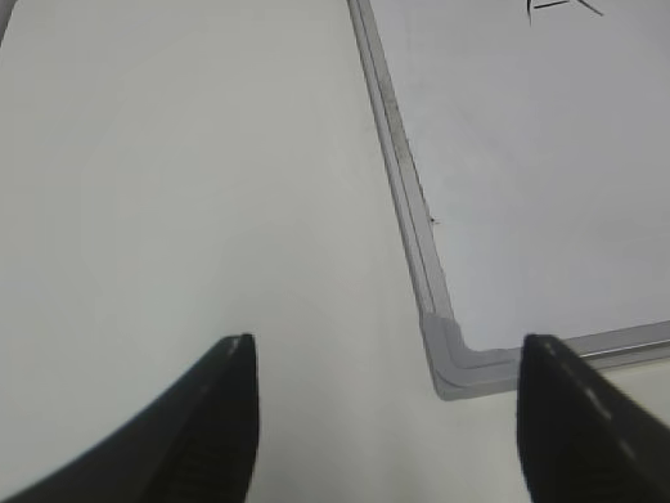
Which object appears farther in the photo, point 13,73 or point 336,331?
point 13,73

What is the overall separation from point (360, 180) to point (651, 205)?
0.626 ft

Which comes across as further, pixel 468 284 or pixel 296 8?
pixel 296 8

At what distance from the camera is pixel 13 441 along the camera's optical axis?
371 millimetres

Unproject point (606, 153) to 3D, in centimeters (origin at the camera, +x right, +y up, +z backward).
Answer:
(18.5, 6.6, -42.1)

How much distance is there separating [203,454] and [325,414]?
10.63 inches

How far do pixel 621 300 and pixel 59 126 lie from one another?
1.435 ft

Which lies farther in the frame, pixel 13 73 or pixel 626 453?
pixel 13 73

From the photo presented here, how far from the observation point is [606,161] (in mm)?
418

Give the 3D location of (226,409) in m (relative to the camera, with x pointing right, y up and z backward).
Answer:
(-0.017, -0.025, -0.101)

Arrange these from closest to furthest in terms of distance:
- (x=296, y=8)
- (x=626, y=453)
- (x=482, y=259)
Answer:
(x=626, y=453) → (x=482, y=259) → (x=296, y=8)

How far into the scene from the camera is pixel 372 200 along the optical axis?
435mm

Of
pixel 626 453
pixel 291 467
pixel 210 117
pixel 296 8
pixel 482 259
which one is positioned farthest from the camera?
pixel 296 8

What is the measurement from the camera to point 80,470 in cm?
7.9

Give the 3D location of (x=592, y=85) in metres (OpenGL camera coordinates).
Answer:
(0.192, 0.124, -0.459)

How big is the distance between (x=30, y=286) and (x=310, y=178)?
19.9 cm

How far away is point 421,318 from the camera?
376 millimetres

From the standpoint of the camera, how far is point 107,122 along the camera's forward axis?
516 millimetres

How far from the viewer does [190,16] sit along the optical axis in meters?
0.587

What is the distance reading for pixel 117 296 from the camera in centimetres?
41.8

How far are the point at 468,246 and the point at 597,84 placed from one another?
0.579 ft

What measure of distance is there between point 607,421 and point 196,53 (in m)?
0.532

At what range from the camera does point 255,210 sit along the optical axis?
444 millimetres
